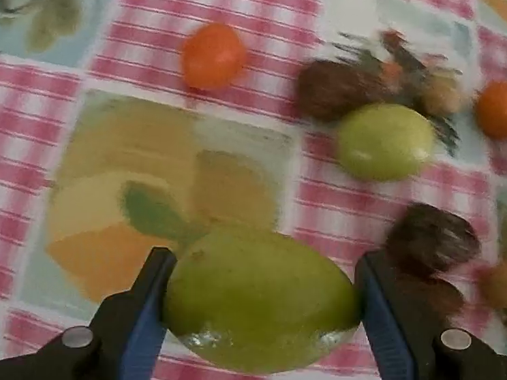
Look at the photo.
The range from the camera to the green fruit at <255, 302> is 88 mm.
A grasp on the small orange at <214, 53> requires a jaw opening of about 32 mm.
